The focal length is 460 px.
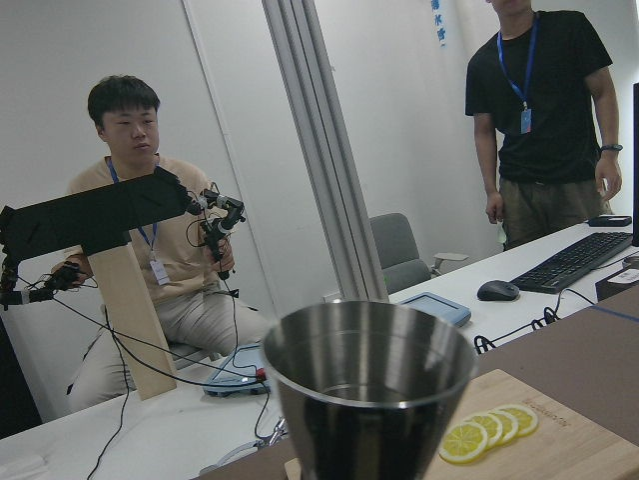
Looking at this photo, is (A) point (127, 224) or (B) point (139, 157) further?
(B) point (139, 157)

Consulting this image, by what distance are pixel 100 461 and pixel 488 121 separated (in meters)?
1.748

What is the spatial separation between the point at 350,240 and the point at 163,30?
218.0cm

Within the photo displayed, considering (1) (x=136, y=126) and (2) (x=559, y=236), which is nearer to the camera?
(1) (x=136, y=126)

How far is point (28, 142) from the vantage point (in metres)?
2.201

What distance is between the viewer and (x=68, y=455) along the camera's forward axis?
1.015 meters

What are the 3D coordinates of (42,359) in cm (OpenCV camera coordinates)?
(-136.8, 57.6, 228.1)

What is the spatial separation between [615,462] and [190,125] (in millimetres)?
2353

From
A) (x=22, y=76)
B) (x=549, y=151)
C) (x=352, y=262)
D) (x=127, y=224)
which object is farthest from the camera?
(x=22, y=76)

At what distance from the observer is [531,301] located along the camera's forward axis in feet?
3.733

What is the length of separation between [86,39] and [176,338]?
5.245 ft

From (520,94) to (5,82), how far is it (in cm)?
226.7

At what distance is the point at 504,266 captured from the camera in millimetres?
1439

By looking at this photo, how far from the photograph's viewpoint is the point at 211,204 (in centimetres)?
126.1

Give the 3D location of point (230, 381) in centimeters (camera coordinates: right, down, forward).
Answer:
(-21.0, 32.4, 108.6)

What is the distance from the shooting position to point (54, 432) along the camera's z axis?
1150mm

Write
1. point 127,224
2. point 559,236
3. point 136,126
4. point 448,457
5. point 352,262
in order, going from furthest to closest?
1. point 559,236
2. point 136,126
3. point 127,224
4. point 352,262
5. point 448,457

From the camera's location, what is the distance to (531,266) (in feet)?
4.514

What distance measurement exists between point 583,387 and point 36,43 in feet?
8.431

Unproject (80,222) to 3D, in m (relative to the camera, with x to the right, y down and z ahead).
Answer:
(-0.575, -0.048, 1.113)

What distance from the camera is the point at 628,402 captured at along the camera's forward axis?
55.0 centimetres

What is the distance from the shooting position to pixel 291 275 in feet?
8.796

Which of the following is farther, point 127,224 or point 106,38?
point 106,38
